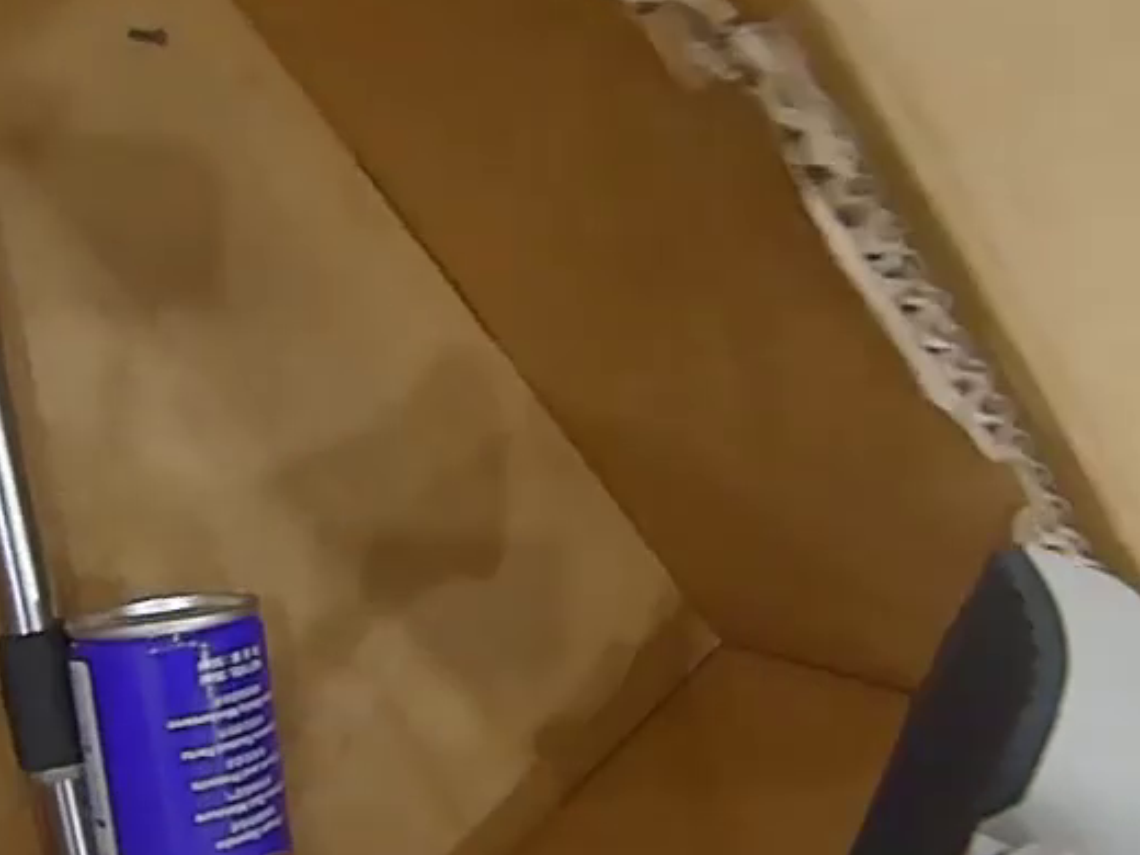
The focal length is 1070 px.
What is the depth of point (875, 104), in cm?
14.0
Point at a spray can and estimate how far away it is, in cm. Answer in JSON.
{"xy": [176, 704], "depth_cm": 22.7}
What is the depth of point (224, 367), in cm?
26.6
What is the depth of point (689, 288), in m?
0.20
